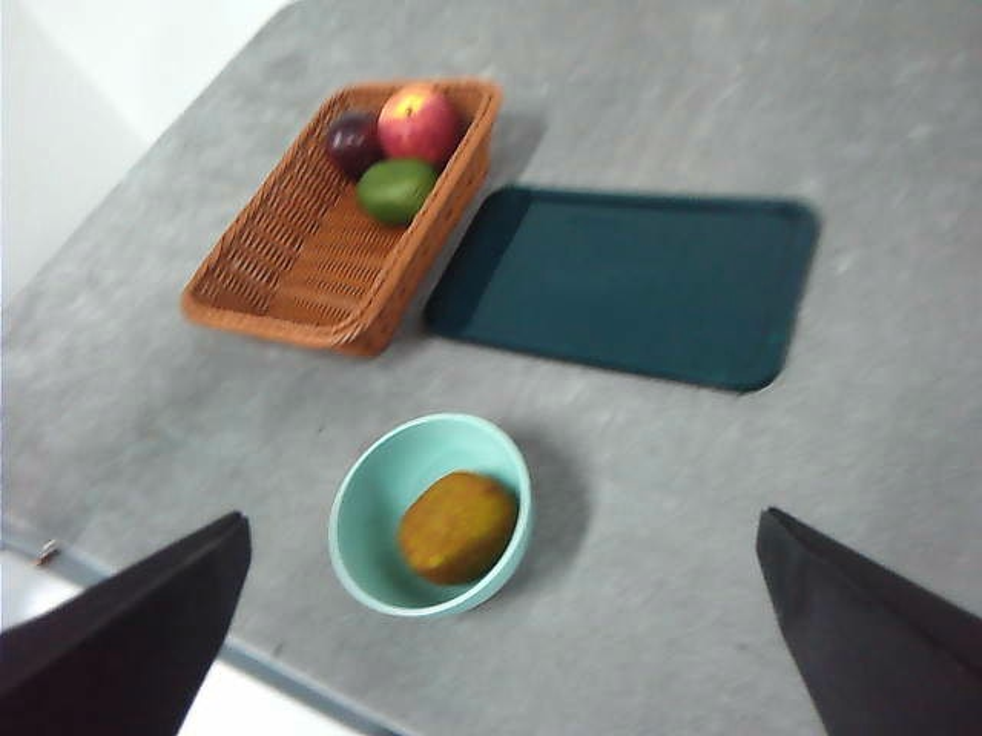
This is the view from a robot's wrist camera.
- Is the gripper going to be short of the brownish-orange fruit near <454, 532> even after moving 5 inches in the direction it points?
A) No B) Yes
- B
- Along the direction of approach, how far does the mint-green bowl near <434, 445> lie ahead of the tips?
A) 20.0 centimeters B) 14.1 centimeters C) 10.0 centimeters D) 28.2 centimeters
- D
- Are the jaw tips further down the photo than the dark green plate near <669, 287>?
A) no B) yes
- B
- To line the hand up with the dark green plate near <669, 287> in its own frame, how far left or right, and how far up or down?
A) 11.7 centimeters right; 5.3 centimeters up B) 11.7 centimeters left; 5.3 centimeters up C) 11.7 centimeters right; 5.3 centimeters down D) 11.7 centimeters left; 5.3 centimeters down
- C
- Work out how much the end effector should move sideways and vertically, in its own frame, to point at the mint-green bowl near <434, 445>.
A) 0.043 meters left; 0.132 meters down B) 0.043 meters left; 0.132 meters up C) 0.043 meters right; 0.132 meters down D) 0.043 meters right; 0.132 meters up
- A
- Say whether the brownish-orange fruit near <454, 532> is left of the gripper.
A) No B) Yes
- B
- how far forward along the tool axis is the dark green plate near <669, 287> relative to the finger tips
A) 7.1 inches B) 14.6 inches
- B
